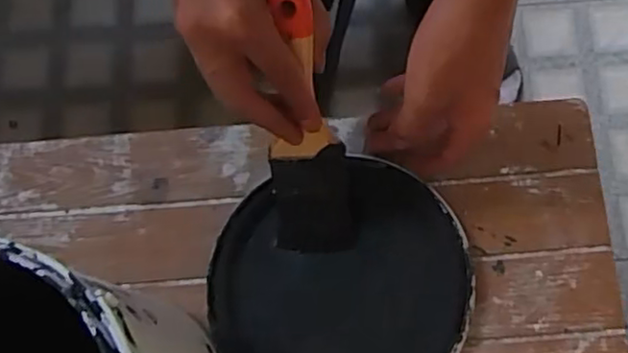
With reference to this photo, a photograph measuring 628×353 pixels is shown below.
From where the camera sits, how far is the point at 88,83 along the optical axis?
1.06m

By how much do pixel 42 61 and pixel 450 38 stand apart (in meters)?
0.89

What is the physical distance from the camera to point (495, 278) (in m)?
0.45

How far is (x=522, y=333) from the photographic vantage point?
1.422ft

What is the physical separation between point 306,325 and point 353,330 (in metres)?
0.03

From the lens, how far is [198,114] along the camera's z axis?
1060 mm

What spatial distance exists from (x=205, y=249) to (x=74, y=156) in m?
0.12

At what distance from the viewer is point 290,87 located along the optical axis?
0.39m

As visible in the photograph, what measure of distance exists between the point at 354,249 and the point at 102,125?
0.68 metres

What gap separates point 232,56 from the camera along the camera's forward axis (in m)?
0.37

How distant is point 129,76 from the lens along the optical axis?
3.457 ft

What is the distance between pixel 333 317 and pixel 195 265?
10.7 cm

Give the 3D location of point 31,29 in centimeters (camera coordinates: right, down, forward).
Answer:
(-44.4, -23.5, 111.1)

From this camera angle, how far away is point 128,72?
41.49 inches

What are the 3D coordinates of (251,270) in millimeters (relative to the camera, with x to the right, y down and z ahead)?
(-41, 65, 465)

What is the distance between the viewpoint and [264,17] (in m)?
0.36

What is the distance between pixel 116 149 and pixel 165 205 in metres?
0.06

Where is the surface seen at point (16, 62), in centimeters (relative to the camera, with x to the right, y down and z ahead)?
(-45.7, -17.8, 109.2)
